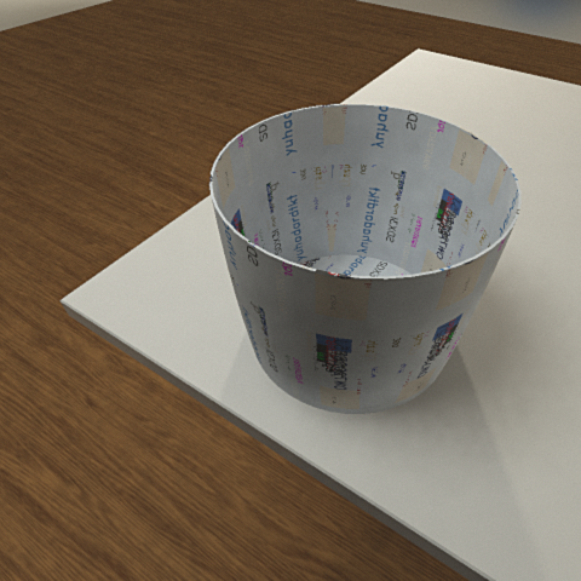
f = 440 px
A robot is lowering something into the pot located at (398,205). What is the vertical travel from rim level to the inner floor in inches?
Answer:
Approximately 7.3 inches.
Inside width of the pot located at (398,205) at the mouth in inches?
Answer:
Approximately 9.2 inches.
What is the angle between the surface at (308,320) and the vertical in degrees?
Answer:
Approximately 2°.
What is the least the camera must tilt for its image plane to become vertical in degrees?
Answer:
Approximately 47°.
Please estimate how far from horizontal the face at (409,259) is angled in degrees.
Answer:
Approximately 84°.
